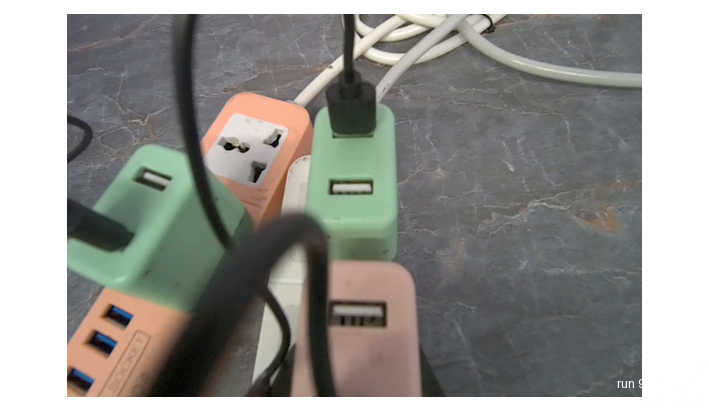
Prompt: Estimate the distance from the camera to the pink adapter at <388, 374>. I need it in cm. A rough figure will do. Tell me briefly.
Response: Around 6 cm.

